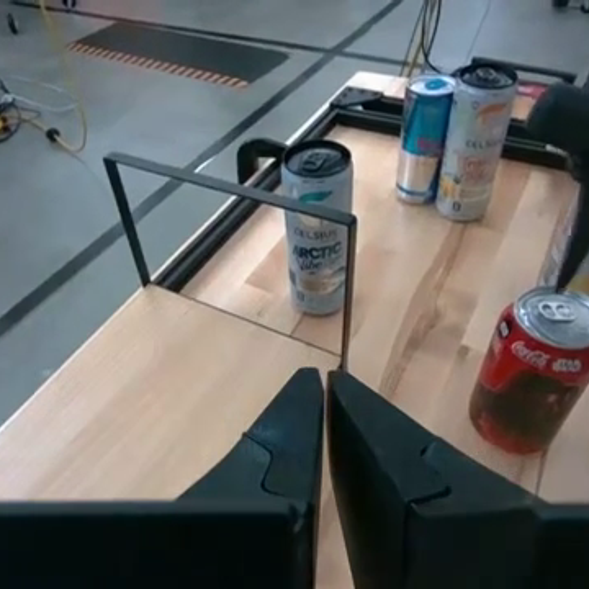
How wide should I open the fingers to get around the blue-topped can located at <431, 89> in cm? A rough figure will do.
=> 4 cm
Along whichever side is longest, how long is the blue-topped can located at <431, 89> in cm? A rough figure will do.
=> 14 cm
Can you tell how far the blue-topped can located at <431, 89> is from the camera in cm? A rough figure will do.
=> 53 cm
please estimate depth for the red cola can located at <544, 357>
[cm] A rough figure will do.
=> 32 cm
